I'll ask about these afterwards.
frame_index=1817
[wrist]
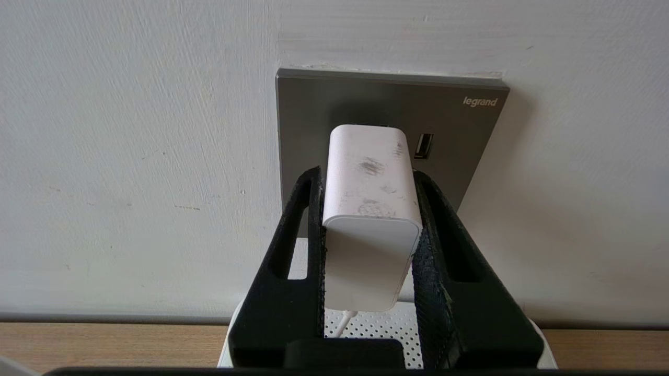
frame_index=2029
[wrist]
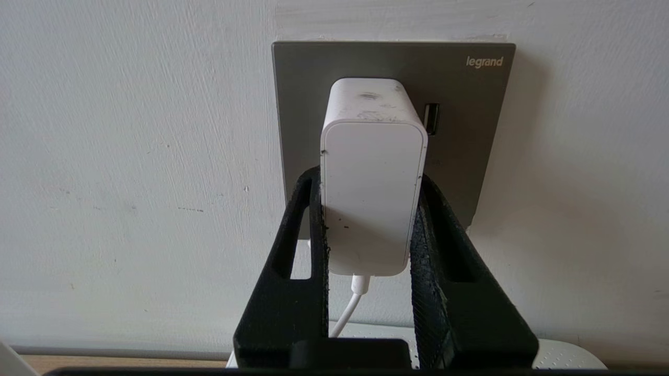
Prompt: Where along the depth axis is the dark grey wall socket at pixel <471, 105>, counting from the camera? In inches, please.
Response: 5.2 inches

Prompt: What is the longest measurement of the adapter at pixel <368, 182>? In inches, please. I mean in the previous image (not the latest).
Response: 2.9 inches

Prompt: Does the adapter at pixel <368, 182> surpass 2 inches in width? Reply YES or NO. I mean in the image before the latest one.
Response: NO

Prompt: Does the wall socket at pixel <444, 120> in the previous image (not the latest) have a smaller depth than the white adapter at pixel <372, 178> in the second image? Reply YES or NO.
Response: NO

